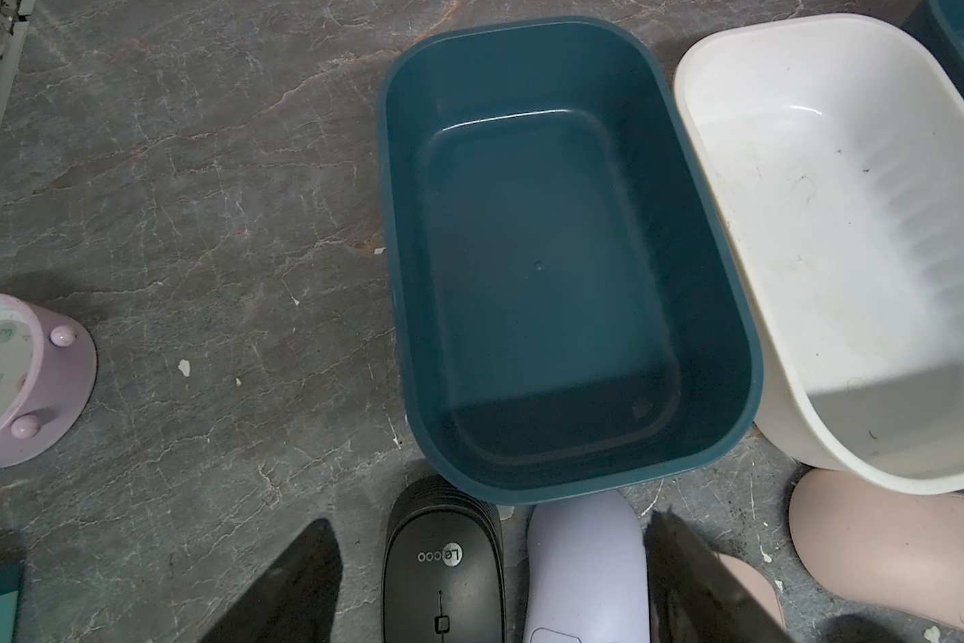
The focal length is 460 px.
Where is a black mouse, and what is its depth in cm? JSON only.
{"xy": [444, 601], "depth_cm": 20.8}
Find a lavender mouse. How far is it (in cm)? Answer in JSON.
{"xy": [585, 601], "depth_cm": 20.4}
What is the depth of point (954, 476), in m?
0.191
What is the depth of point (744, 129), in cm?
32.3
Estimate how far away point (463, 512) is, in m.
0.220
